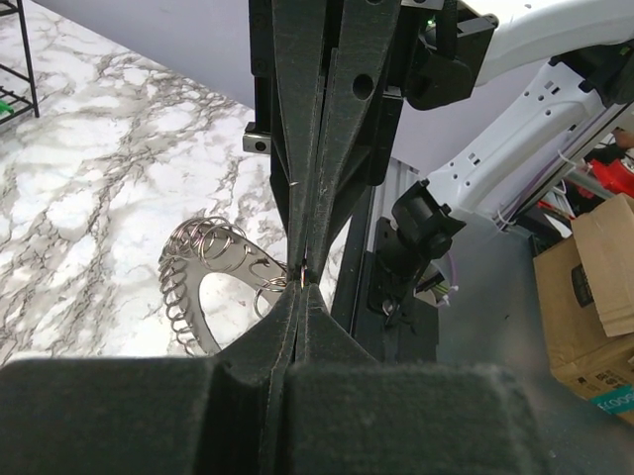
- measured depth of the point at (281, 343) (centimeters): 9
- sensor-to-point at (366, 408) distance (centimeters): 3
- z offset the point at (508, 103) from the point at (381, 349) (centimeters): 20
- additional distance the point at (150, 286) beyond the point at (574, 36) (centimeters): 11
